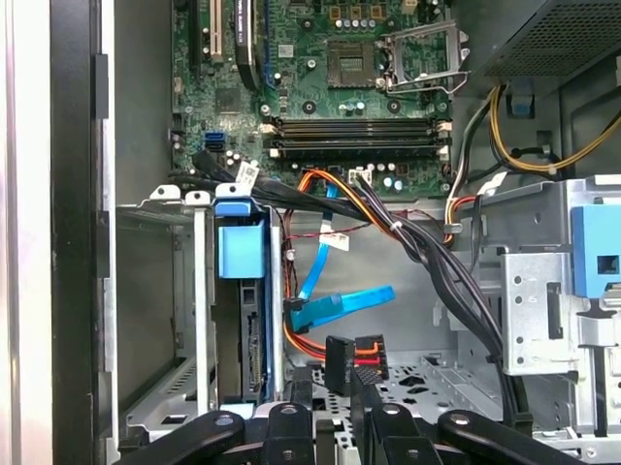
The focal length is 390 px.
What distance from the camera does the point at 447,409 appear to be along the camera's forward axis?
9.57 inches

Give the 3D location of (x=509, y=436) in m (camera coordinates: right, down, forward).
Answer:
(0.053, 0.052, 0.099)

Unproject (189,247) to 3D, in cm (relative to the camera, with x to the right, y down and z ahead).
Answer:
(-10.7, 1.0, 34.7)

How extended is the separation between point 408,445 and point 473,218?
0.215 metres

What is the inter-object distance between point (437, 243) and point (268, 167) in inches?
6.11

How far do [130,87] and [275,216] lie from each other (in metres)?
0.138

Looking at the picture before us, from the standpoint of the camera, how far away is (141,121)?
0.886 feet

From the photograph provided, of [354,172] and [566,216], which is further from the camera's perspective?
[354,172]

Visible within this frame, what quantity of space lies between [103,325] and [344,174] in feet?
0.702

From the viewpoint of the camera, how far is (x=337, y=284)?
1.153 ft

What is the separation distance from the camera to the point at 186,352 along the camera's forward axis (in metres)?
0.345

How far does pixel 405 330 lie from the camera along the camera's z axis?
0.351m

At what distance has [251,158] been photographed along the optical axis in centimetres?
33.5

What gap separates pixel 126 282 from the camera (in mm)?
246

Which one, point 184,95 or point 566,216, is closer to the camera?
point 566,216

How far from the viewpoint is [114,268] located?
0.182m

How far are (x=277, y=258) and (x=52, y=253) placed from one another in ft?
0.346

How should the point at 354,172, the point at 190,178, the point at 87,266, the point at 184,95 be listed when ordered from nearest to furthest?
1. the point at 87,266
2. the point at 190,178
3. the point at 354,172
4. the point at 184,95

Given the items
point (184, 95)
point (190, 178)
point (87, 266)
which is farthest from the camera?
point (184, 95)

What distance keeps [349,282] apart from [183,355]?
16.3cm

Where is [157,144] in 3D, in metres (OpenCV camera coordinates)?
(-0.118, -0.072, 0.300)

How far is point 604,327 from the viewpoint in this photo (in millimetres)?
185

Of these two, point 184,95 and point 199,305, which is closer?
point 199,305
